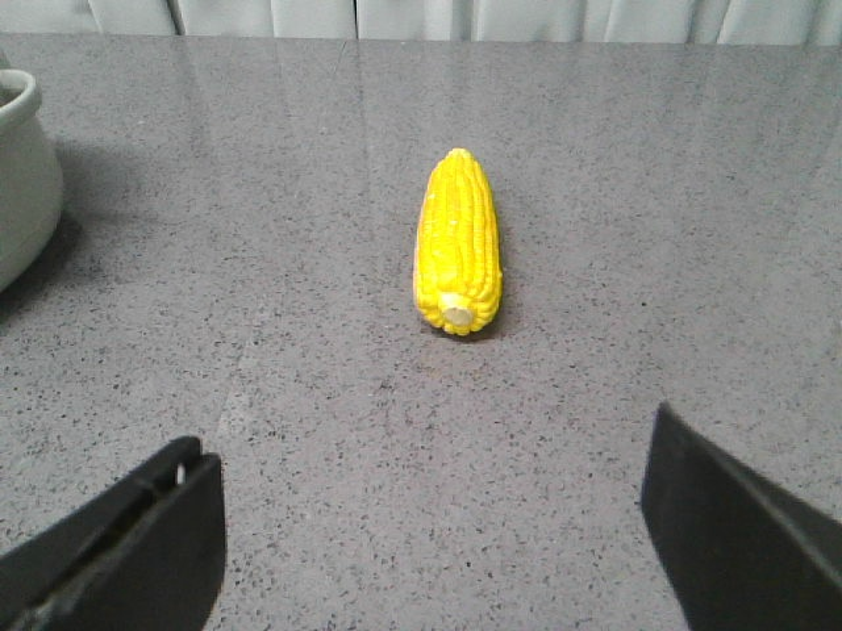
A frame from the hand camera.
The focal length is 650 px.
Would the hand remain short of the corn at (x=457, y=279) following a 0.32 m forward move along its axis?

No

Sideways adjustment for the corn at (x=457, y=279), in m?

Right 0.017 m

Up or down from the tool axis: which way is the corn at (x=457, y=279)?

Down

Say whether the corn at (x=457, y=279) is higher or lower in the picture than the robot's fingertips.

Higher

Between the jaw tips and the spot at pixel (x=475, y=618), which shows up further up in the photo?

The jaw tips

